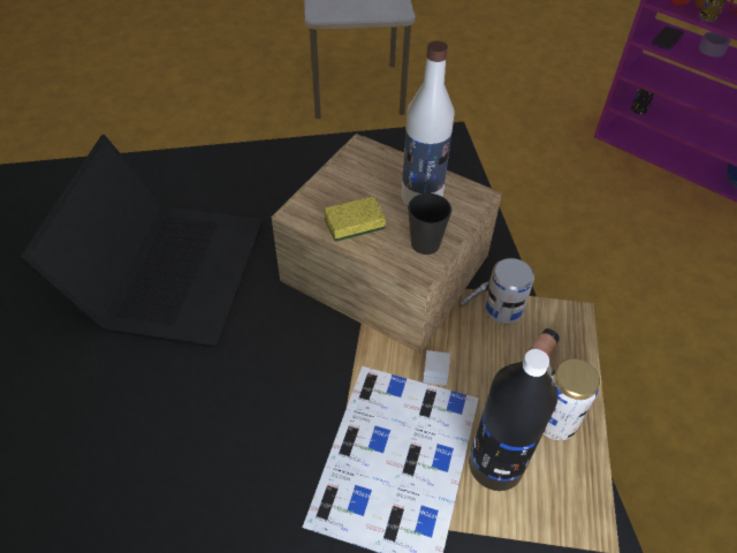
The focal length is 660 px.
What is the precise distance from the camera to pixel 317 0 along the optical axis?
2714mm

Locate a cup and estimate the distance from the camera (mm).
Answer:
(427, 211), 1112 mm

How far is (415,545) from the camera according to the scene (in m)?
0.979

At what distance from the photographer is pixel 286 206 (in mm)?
1185

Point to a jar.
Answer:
(572, 396)

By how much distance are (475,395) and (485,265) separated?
302mm

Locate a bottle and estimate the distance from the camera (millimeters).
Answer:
(428, 130), 1050 millimeters

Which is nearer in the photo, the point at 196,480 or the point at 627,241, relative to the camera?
the point at 196,480

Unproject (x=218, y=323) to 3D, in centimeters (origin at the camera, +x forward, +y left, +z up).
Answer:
(121.8, 27.7, -8.6)

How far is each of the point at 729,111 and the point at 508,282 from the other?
1867 millimetres

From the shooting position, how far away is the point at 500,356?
3.916 feet

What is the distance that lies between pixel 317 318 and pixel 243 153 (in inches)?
20.08

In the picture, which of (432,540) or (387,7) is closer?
(432,540)

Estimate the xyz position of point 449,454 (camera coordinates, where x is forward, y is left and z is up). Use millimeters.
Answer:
(1072, -131, -288)

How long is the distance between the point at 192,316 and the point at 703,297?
1.873m

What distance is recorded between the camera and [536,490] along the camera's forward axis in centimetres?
103.6

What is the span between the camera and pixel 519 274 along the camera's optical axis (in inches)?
46.20

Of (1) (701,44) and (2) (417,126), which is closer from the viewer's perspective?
(2) (417,126)

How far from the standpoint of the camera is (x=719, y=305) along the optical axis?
231.6 centimetres

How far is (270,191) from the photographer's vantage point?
57.52 inches
